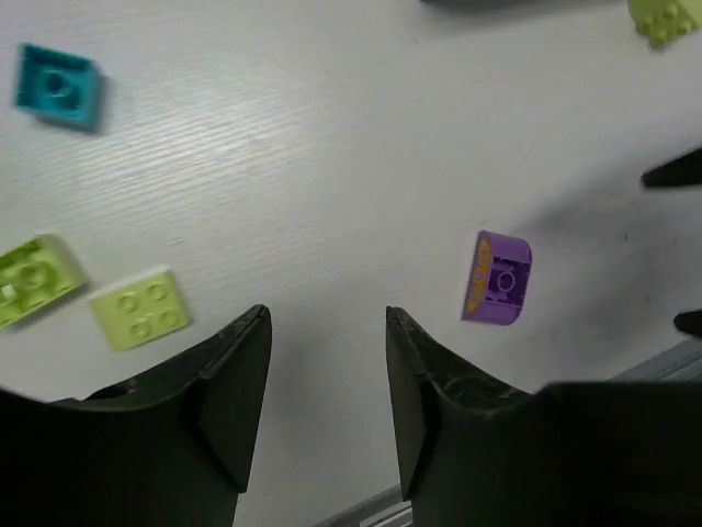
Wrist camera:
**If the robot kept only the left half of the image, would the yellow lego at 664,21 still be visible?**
no

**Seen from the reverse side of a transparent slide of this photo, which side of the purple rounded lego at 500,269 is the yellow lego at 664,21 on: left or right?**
left

